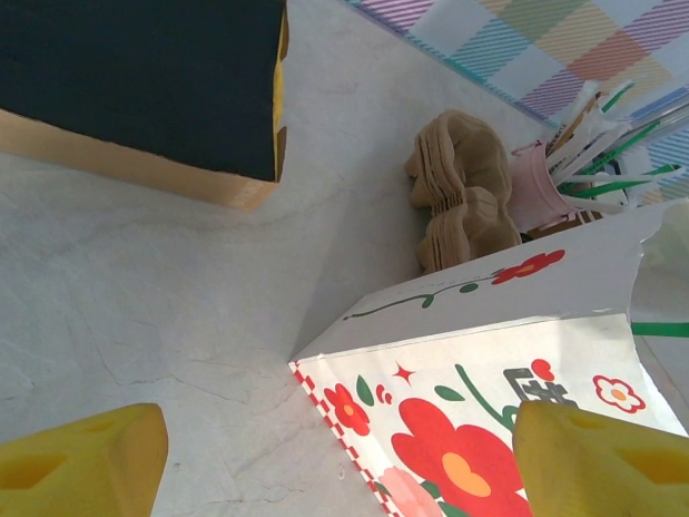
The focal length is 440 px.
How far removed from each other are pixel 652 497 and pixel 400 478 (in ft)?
0.973

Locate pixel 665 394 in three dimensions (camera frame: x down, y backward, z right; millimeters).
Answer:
(90, -290, 212)

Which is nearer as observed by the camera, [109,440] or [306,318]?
[109,440]

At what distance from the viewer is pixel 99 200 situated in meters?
0.317

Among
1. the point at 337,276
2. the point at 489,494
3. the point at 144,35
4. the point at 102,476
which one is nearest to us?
the point at 102,476

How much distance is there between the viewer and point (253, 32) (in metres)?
0.392

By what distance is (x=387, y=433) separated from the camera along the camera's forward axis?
30.5 cm

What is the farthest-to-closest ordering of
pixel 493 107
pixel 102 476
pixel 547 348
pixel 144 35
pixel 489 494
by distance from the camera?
1. pixel 493 107
2. pixel 144 35
3. pixel 489 494
4. pixel 547 348
5. pixel 102 476

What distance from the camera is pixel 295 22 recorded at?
49.6 centimetres

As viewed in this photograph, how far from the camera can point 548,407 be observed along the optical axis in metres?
0.084

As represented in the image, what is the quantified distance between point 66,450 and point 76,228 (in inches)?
10.99

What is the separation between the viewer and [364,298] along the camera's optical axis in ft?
1.326

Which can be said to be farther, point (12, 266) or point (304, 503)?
point (304, 503)

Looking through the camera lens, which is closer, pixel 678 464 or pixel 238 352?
pixel 678 464

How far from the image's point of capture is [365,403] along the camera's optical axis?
0.308 m

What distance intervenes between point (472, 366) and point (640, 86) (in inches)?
30.93

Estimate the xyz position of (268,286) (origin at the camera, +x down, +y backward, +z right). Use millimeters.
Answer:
(24, -376, -65)

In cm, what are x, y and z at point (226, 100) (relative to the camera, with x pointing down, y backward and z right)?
(-13.1, -36.0, -9.8)

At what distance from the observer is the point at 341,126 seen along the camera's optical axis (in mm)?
487

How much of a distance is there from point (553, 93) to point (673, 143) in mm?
257

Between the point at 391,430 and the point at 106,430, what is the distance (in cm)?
25.2

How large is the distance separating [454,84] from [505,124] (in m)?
0.118

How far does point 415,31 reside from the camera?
0.642m
